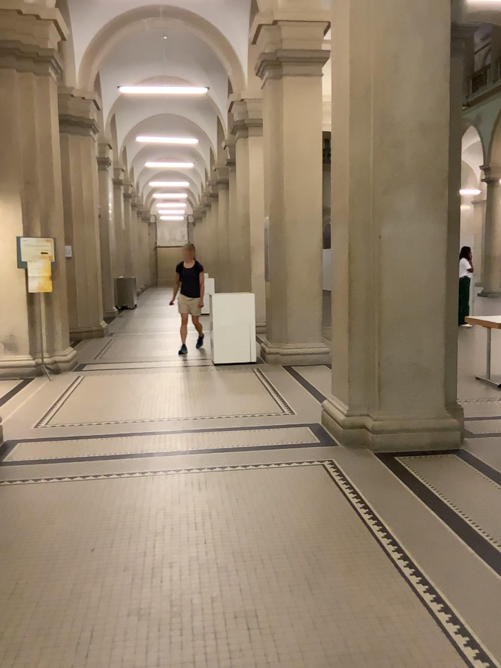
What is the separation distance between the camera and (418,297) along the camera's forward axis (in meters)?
4.84

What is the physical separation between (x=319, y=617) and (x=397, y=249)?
2.93 metres

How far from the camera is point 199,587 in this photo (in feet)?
9.42

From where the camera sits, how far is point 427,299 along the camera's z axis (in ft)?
15.9

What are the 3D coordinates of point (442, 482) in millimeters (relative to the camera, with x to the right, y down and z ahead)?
(1238, 959, 4119)

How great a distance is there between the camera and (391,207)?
4.78 meters

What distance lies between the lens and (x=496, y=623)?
2.54 metres

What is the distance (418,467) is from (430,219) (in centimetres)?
184

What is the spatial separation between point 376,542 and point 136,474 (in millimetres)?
1817

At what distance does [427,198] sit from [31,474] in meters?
3.49

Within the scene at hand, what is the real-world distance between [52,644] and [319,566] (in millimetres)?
1233

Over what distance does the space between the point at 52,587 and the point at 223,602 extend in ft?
2.60

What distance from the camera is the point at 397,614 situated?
8.62ft

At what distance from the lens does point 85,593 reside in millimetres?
2836

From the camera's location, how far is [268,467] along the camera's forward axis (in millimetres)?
4490

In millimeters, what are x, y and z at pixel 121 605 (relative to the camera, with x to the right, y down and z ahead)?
(-547, 1155, 2732)

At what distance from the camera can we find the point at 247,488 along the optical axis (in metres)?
4.09

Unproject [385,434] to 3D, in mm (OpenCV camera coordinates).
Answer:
(1021, 763, 4829)
